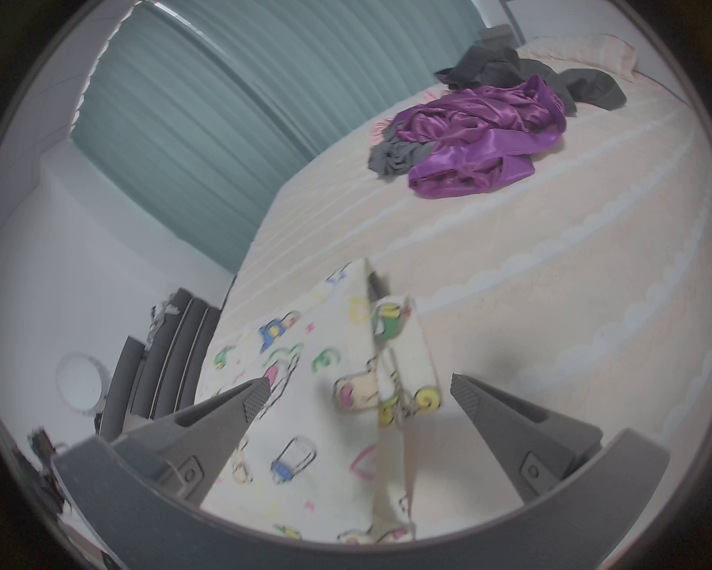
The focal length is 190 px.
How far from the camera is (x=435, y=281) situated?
5.91 inches

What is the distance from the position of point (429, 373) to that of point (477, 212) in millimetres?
152

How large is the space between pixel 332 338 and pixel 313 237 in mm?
249

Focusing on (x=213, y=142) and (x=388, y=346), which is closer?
(x=388, y=346)

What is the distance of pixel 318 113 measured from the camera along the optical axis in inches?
40.68

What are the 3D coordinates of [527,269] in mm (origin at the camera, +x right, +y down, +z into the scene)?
(124, -12, 109)

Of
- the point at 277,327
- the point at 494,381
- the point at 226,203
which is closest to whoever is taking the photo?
the point at 494,381

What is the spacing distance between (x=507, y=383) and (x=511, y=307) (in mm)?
49

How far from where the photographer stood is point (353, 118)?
3.563ft

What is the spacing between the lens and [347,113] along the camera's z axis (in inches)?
41.57

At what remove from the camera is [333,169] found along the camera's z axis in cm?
55.4

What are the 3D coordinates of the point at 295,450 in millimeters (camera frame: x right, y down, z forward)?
(-38, 105, 97)

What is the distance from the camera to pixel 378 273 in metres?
0.19

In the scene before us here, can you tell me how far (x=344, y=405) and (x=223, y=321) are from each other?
1.503 feet

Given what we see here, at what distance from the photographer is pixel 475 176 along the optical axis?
0.538 feet

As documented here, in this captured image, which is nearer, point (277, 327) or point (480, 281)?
point (480, 281)

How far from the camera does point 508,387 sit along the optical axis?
0.08 m

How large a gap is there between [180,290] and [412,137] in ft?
6.91

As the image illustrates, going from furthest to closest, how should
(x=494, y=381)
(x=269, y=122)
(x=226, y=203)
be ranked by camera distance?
1. (x=226, y=203)
2. (x=269, y=122)
3. (x=494, y=381)

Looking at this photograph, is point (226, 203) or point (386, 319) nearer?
point (386, 319)

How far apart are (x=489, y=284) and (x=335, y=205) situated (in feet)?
1.05

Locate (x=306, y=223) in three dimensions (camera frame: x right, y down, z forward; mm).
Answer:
(-107, -135, 403)

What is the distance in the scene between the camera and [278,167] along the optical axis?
1.31m
